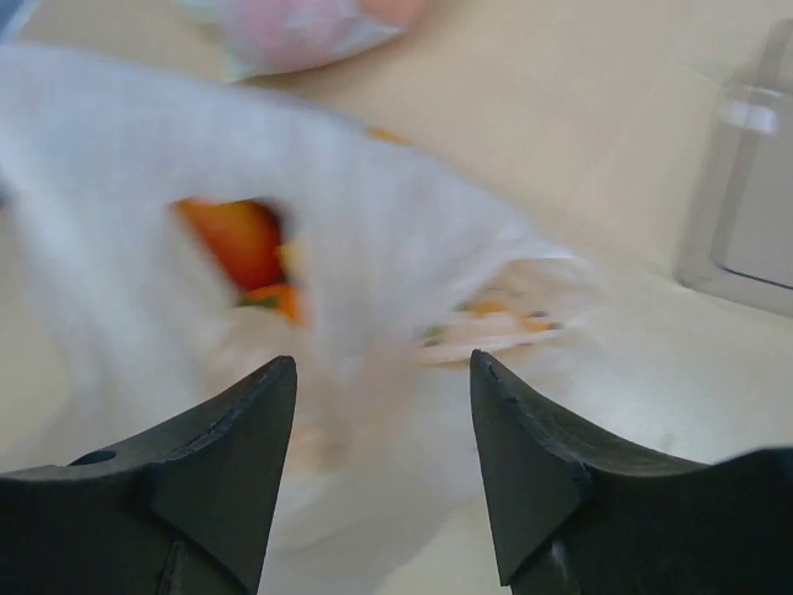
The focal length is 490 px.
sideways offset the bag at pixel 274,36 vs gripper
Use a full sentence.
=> The side offset from the fingertips to the bag at pixel 274,36 works out to 0.077 m left.
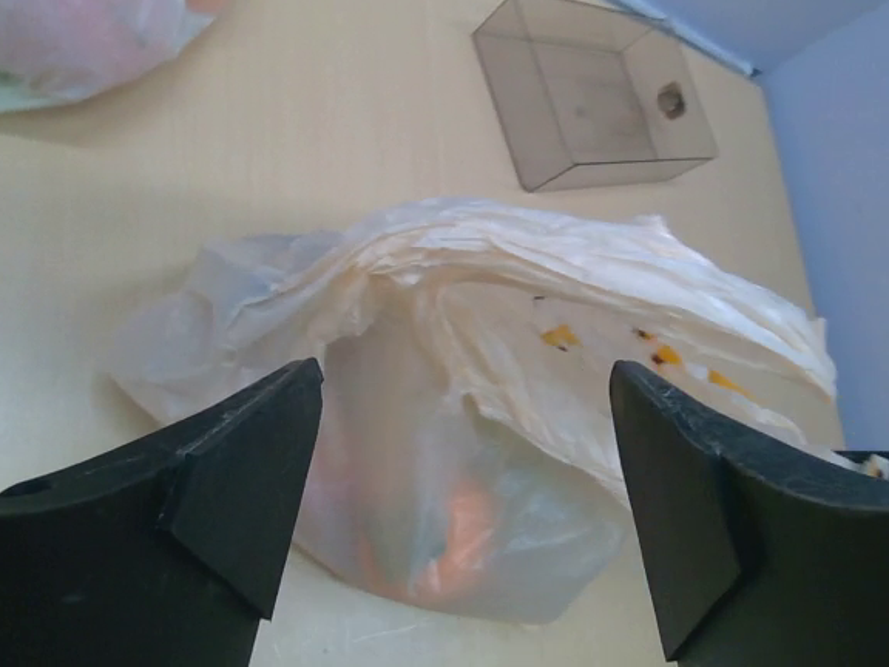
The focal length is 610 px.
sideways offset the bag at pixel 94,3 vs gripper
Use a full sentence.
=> The side offset from the fingertips to the bag at pixel 94,3 works out to 0.169 m left.
